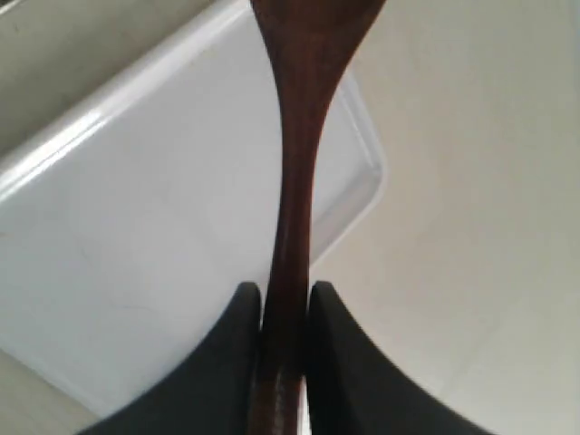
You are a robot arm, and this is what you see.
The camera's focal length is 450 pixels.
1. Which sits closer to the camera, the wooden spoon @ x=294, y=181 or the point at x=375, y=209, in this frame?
The wooden spoon @ x=294, y=181
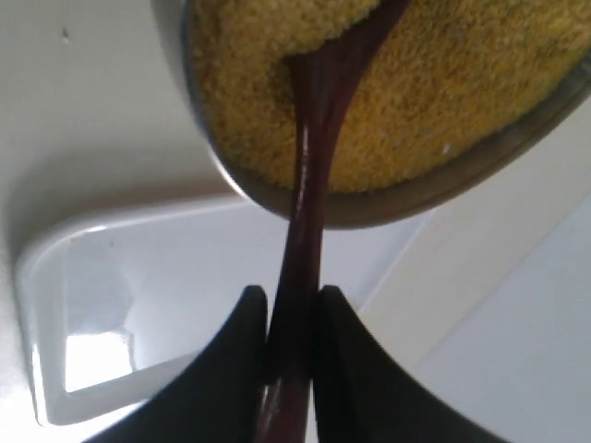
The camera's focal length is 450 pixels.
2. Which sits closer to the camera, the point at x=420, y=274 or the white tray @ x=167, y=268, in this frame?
The white tray @ x=167, y=268
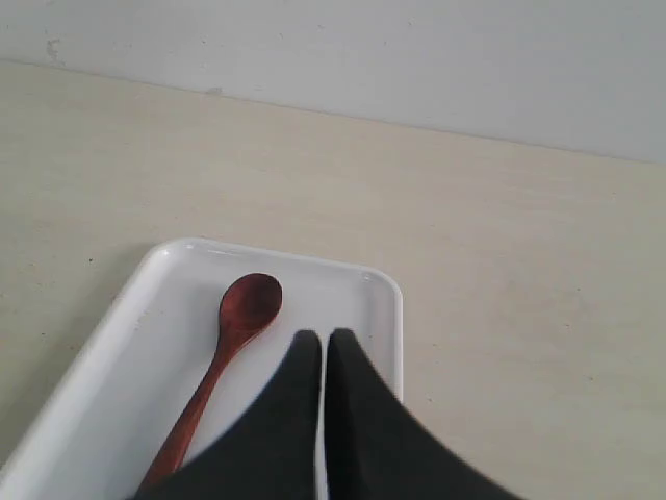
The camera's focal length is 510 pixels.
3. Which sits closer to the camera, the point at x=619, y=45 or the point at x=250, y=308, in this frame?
The point at x=250, y=308
